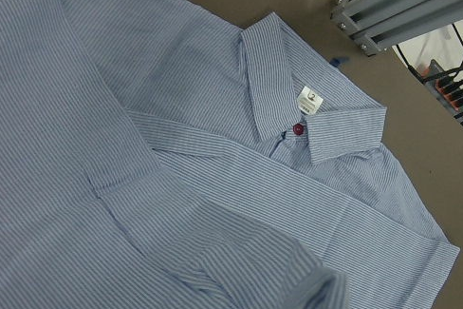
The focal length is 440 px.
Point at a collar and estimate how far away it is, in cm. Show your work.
Pixel: (346, 125)
Edges: (245, 57), (356, 151)
Span in pixels = √((356 - 245)² + (151 - 57)²) = 145 px
True span ≈ 15.5 cm
Distance = focal length × true span / span in pixels = 440 × 15.5 / 145 = 47.0 cm
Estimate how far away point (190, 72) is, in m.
0.403
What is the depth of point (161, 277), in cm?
31.2
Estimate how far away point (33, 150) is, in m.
0.332
